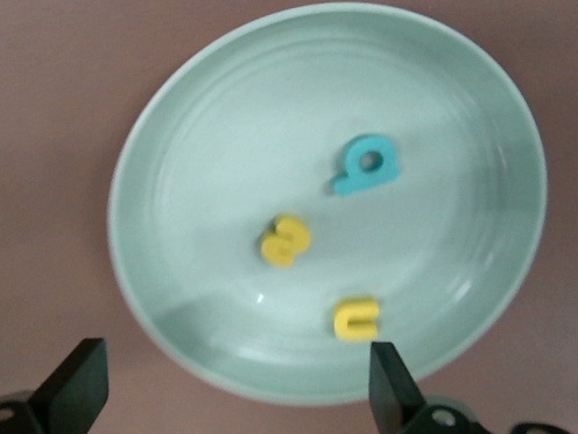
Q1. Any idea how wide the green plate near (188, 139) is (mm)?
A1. 194 millimeters

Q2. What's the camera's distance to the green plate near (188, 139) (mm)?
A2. 203 millimeters

